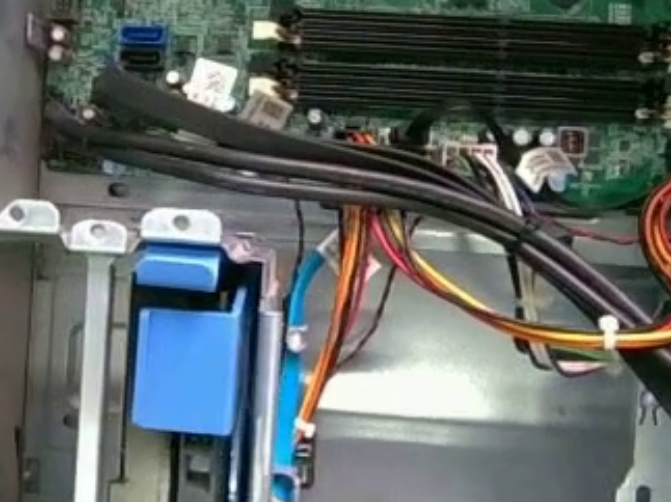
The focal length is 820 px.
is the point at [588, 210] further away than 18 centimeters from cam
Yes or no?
Yes
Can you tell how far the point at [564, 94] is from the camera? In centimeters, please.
~31.5 centimeters
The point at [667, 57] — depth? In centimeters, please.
~30.6 centimeters
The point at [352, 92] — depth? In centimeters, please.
~30.9 centimeters
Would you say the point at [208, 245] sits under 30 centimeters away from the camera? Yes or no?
Yes
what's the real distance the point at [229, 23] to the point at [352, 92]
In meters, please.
~0.055 meters
